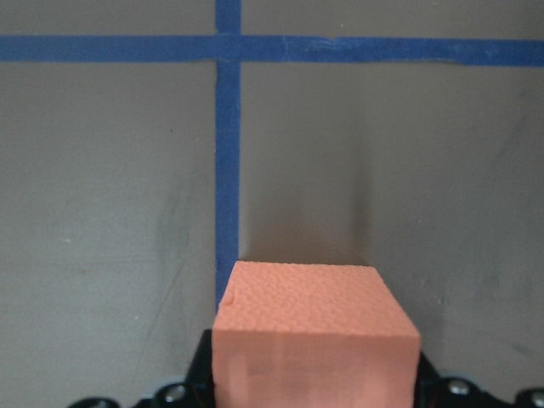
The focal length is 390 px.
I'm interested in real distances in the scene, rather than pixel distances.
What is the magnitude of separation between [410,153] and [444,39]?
45mm

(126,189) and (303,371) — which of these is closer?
(303,371)

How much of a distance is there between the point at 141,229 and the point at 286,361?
91 millimetres

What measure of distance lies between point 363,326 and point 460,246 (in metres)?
0.078

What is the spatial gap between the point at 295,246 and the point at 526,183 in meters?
0.099

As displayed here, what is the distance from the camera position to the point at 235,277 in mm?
145

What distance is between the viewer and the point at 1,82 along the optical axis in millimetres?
158

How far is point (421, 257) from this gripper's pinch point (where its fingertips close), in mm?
63

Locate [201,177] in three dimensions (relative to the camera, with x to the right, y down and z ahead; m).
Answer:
(-0.031, -0.010, 0.164)

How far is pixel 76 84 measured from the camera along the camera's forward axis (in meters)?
0.158

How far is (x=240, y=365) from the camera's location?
0.109 meters

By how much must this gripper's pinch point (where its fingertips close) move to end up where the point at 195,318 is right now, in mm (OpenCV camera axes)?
(-47, -8, 15)

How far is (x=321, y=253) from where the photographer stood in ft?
0.553

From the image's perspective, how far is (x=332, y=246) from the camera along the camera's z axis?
0.168 meters

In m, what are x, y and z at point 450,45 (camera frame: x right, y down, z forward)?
(0.067, -0.061, 0.152)

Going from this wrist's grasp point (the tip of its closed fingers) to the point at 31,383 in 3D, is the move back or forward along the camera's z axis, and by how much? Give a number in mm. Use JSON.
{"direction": "forward", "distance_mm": 22}

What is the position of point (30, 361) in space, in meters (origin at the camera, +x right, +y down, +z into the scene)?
(-0.114, 0.074, 0.180)

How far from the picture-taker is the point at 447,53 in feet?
0.501

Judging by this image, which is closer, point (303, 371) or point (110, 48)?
point (303, 371)

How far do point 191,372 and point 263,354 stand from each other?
2.3cm

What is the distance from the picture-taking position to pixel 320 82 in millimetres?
156

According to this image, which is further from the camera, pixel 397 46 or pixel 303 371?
pixel 397 46

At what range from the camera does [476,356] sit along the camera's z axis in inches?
6.91

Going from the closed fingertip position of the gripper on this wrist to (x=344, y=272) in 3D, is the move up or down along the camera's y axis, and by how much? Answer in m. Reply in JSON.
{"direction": "up", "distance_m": 0.031}

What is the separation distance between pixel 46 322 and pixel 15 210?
2.06 inches
